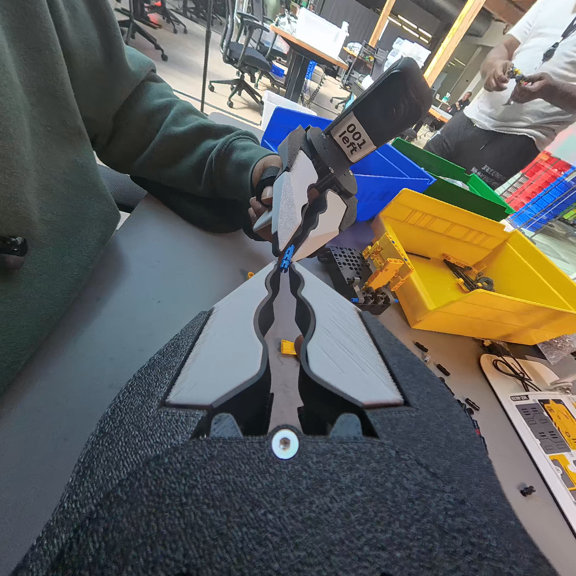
Measured from the camera, the point at (260, 164) is 27.7 centimeters away.
Measured from the camera, the point at (14, 284) is 15.0 centimeters away.
Measured from the camera, the point at (485, 253) is 50.2 centimeters away.
